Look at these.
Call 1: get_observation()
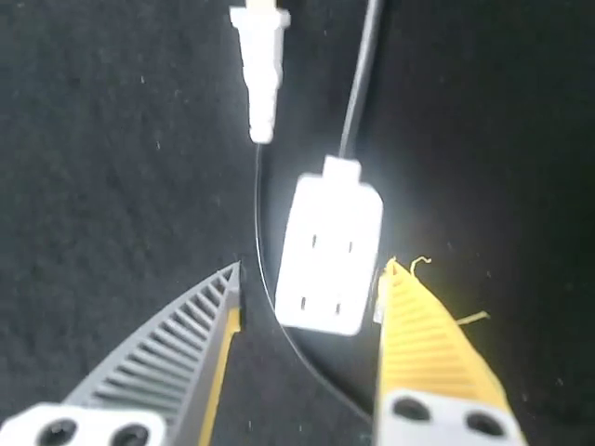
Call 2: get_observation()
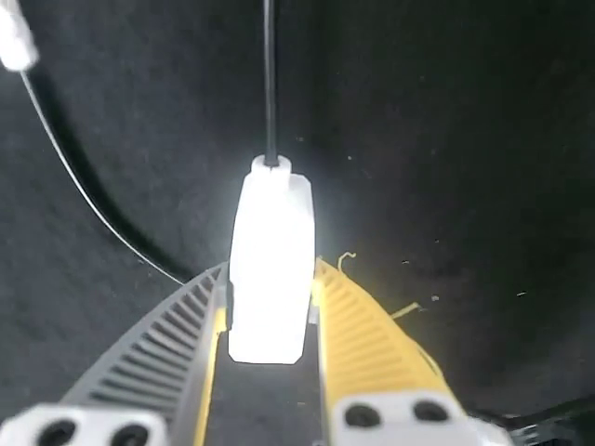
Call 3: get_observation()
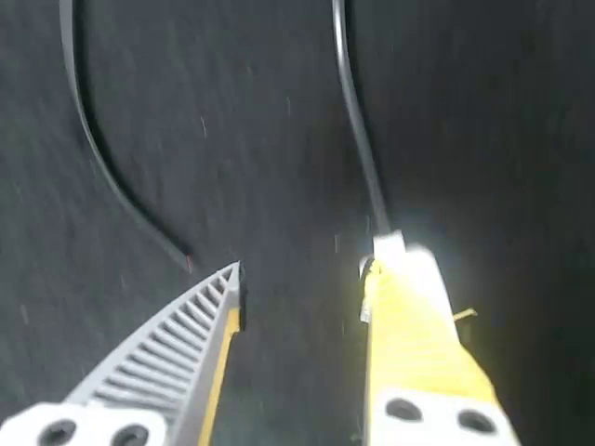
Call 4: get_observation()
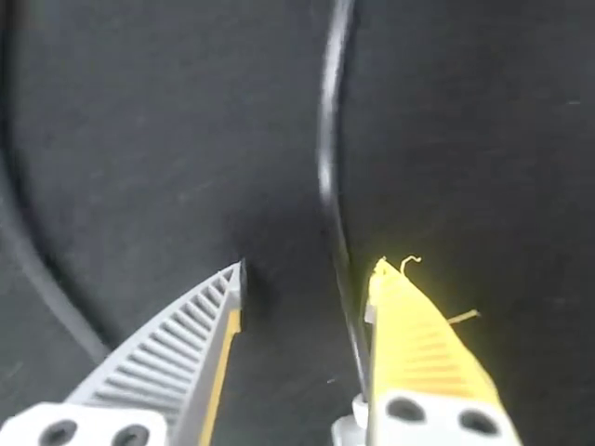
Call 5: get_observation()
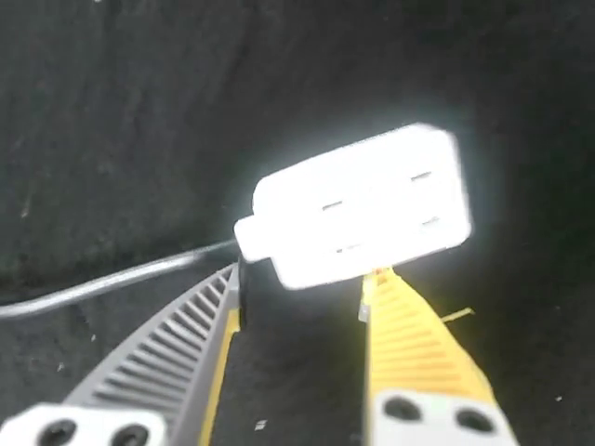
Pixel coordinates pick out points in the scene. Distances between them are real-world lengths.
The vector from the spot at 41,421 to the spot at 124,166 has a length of 7.0 cm.
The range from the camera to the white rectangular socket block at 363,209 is 10.2 cm.
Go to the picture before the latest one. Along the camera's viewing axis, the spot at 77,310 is 12.0 cm out.
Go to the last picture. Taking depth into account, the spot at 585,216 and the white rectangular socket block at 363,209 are 7.6 cm apart.
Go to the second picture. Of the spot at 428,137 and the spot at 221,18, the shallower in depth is the spot at 221,18.
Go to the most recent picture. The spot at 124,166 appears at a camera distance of 12.0 cm.
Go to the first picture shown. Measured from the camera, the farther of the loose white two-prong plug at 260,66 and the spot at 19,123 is the spot at 19,123.
